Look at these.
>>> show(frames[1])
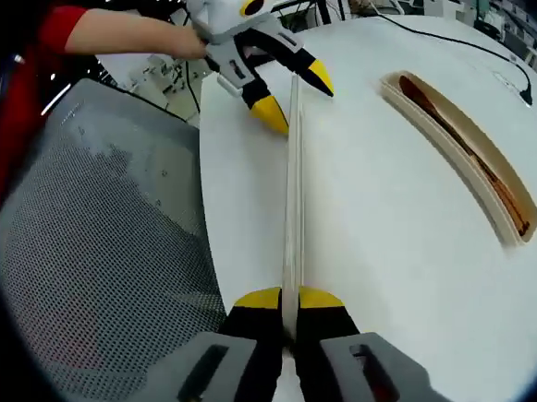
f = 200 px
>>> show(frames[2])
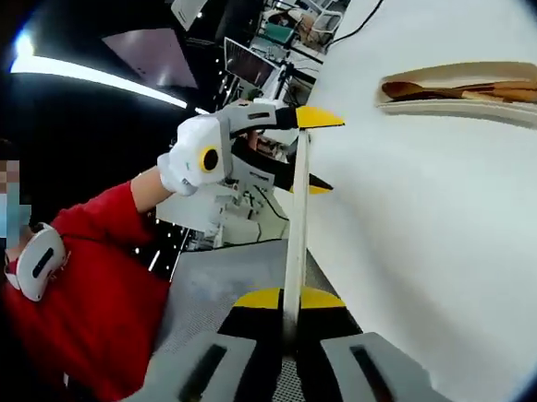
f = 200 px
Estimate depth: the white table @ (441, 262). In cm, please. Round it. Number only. 11
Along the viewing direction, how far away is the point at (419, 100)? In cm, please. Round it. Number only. 15
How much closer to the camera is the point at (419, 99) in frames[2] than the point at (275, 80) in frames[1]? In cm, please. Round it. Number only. 15
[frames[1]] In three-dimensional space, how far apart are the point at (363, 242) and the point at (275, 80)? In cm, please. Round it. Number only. 30
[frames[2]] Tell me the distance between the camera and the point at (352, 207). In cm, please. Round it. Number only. 26
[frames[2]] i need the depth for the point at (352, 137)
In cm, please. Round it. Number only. 30
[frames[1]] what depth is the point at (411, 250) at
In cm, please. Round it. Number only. 12
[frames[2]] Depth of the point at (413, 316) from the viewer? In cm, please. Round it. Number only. 12
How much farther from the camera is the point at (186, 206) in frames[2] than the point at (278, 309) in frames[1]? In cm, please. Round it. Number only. 331
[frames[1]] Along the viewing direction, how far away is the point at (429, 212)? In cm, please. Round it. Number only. 12
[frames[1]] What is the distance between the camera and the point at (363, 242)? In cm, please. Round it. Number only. 14
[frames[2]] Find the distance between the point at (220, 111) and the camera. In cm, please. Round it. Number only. 20
